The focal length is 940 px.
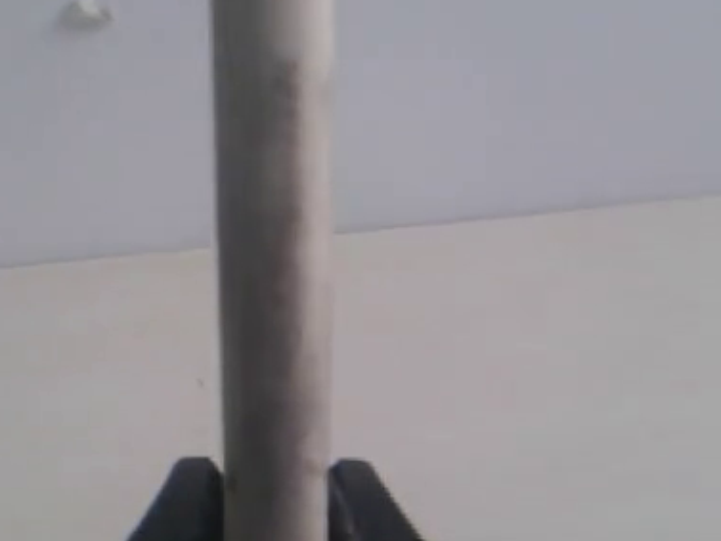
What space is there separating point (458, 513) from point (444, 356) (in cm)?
9.1

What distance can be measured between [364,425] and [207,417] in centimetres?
6.3

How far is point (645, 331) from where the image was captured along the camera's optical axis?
41.5 cm

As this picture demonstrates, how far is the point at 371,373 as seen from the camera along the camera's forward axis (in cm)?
39.4

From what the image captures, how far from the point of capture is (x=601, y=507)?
325mm

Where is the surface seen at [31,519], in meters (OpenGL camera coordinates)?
(-0.117, -0.088, -0.327)

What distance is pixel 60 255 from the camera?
48.5cm

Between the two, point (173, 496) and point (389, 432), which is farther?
point (389, 432)

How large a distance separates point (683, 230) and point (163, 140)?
263mm

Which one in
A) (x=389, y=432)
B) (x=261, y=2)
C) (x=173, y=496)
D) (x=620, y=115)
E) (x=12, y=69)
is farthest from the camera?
(x=620, y=115)

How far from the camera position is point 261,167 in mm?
79

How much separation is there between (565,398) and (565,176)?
0.163 metres

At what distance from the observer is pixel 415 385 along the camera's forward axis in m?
0.386

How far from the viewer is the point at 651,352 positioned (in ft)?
1.315

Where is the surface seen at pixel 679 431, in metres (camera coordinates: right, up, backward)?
(0.115, -0.058, -0.358)

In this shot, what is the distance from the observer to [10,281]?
1.550 feet

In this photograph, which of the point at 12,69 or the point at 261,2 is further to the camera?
the point at 12,69

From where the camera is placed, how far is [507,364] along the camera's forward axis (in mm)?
398

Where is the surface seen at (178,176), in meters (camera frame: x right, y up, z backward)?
(-0.092, 0.048, -0.473)

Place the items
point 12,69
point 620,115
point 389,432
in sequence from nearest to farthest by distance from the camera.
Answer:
point 389,432 < point 12,69 < point 620,115

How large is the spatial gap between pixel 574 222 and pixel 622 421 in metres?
0.162
